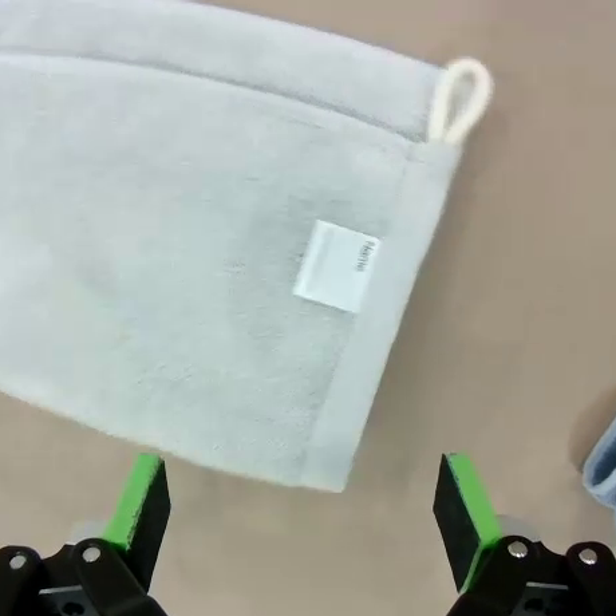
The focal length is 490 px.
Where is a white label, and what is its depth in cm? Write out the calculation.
Position in the image: (334, 265)
Endpoints: (324, 304), (348, 229)
Apparent size = sqrt((348 - 324)^2 + (304 - 229)^2) = 79 px
Actual size: about 3.2 cm
Distance from the camera = focal length * actual size / apparent size = 490 * 3.2 / 79 = 19.8 cm
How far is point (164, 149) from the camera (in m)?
0.181
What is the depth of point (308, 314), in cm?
20.2
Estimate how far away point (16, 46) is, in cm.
16.6
